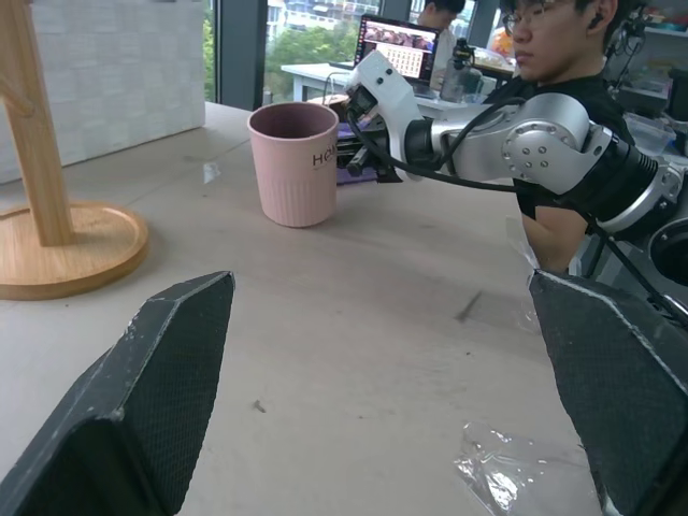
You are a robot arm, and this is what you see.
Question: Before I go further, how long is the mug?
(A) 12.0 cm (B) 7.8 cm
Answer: (A) 12.0 cm

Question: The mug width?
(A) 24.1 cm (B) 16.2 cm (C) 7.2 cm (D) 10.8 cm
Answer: (C) 7.2 cm

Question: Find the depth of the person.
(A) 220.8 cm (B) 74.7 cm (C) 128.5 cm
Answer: (B) 74.7 cm

